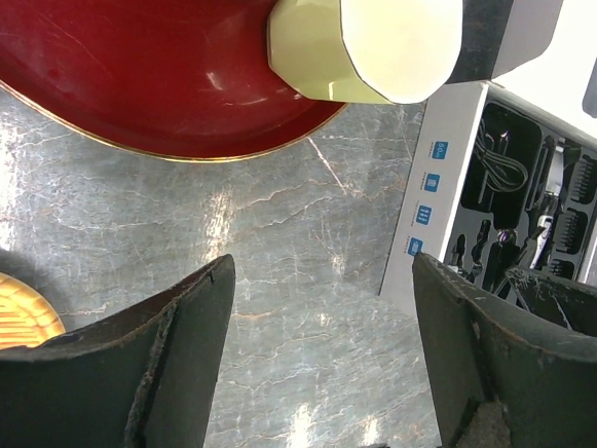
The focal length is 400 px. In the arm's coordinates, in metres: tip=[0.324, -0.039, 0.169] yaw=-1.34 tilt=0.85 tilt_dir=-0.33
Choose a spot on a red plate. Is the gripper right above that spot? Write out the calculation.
Red plate: pixel (153, 67)
Where the gripper would land: (209, 200)
Gap right in the picture ≈ -0.031 m
Gap up in the picture ≈ 0.086 m
Picture right, in the arm's axes = (cos(yaw), sin(yaw)) = (cos(-1.34), sin(-1.34)) = (0.229, -0.973)
Picture up, in the arm's axes = (-sin(yaw), cos(yaw)) = (0.973, 0.229)
Move = gap right × picture right + gap up × picture up = -0.031 × (0.229, -0.973) + 0.086 × (0.973, 0.229) = (0.077, 0.050) m
Goal = tip + move = (0.324, -0.039) + (0.077, 0.050) = (0.401, 0.011) m
Distance to move = √(0.077² + 0.050²) = 0.092 m
Lined up (within 0.02 m)? 0.092 ≥ 0.02, so no
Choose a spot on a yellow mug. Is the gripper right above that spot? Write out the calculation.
Yellow mug: pixel (361, 31)
Where the gripper would land: (209, 200)
Gap right in the picture ≈ 0.044 m
Gap up in the picture ≈ 0.092 m
Picture right, in the arm's axes = (cos(yaw), sin(yaw)) = (cos(-1.34), sin(-1.34)) = (0.229, -0.973)
Picture up, in the arm's axes = (-sin(yaw), cos(yaw)) = (0.973, 0.229)
Move = gap right × picture right + gap up × picture up = 0.044 × (0.229, -0.973) + 0.092 × (0.973, 0.229) = (0.100, -0.022) m
Goal = tip + move = (0.324, -0.039) + (0.100, -0.022) = (0.424, -0.061) m
Distance to move = √(0.100² + (-0.022)²) = 0.102 m
Lined up (within 0.02 m)? 0.102 ≥ 0.02, so no
